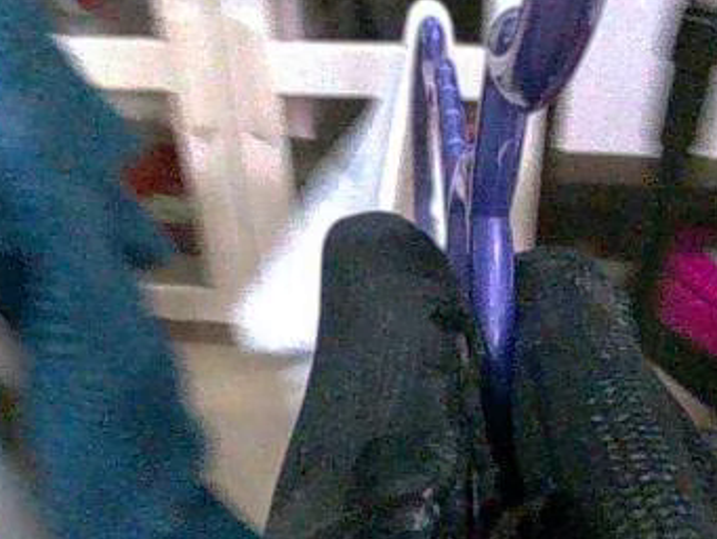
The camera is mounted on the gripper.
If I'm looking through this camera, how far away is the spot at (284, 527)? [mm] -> 63 mm.
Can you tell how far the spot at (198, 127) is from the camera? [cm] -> 101.4 cm.
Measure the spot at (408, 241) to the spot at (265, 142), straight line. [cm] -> 95.0 cm.
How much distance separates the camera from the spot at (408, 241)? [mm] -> 84 mm.
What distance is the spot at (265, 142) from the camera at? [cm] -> 101.5 cm.
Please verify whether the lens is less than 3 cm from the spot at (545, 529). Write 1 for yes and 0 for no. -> 0
